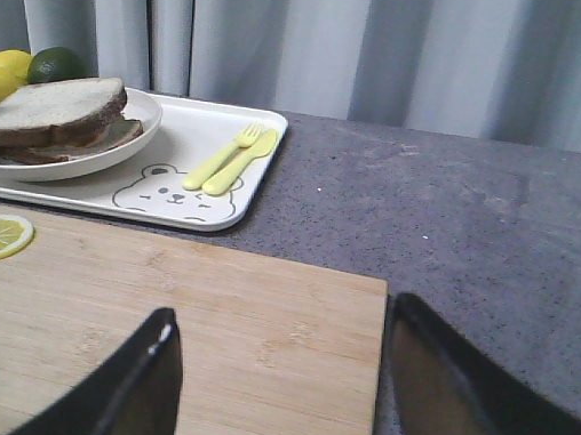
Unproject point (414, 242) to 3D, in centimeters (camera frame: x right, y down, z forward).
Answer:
(10.9, 2.2, 50.0)

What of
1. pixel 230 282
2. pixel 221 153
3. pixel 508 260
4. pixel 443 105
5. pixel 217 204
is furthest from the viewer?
pixel 443 105

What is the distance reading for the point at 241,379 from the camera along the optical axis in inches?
13.18

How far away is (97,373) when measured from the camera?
0.087 m

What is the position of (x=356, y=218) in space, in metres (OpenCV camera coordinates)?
(0.061, 0.001, 0.528)

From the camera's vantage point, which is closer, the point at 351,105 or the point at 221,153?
the point at 221,153

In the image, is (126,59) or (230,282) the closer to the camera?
(230,282)

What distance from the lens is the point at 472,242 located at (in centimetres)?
50.8

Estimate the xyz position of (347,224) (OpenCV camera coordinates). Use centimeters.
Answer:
(5.2, 0.6, 51.7)

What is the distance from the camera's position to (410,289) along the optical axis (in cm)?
44.6

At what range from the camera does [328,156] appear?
632 millimetres

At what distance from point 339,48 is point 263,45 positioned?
109 millimetres

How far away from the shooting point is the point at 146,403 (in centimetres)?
8.6

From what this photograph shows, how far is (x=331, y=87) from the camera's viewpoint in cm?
73.4

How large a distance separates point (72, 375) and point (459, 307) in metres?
0.273

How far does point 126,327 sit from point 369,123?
17.87 inches

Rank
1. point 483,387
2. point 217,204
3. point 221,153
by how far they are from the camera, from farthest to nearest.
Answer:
point 221,153 > point 217,204 > point 483,387

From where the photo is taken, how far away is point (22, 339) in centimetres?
35.1

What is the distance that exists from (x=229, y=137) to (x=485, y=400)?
0.591 meters

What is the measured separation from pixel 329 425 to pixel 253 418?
42mm

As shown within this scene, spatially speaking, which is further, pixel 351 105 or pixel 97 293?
pixel 351 105

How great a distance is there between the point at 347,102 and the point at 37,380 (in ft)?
1.717

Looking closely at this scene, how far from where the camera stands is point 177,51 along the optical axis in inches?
28.83
